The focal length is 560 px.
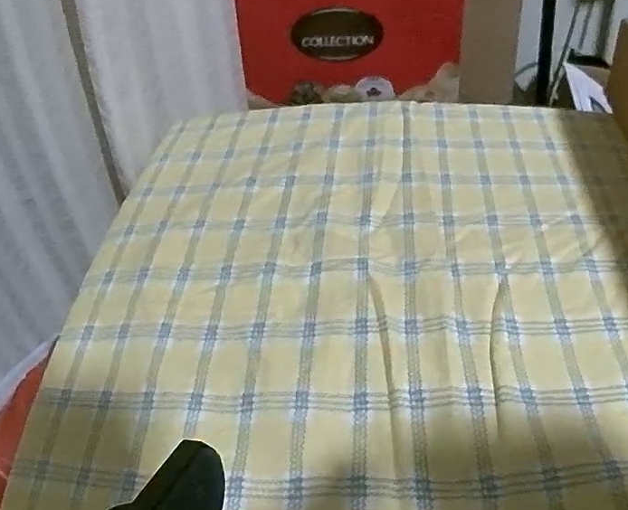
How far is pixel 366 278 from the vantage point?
32.8cm

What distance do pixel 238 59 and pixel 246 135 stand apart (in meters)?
0.184

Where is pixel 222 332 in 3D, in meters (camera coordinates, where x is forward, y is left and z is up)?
(0.313, 0.053, -0.042)

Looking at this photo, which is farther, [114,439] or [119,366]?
[119,366]

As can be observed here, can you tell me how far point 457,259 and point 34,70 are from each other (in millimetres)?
357

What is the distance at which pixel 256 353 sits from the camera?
29.9 cm

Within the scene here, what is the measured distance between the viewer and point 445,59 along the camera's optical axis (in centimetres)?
68.7

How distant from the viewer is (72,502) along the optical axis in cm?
24.6

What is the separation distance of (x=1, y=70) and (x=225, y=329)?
0.931 ft

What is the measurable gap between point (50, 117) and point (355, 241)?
28.4 cm

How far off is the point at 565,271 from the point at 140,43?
1.264ft

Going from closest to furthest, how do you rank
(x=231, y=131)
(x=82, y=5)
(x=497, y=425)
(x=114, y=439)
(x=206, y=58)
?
(x=497, y=425), (x=114, y=439), (x=82, y=5), (x=231, y=131), (x=206, y=58)

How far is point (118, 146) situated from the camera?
0.457 meters

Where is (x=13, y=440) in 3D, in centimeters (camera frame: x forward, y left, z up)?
(42.6, 27.7, -15.3)

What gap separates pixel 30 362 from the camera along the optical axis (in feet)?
1.661

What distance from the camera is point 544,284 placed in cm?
30.8

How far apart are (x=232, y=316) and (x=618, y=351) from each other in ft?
0.715

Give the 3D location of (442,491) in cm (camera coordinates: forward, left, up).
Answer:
(22.4, -5.3, -10.3)

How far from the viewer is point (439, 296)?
1.017 feet

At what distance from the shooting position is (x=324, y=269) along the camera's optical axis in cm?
33.7

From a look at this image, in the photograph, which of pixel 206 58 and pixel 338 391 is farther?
pixel 206 58

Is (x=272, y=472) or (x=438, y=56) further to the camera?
(x=438, y=56)

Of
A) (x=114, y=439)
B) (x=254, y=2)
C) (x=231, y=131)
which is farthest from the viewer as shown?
(x=254, y=2)
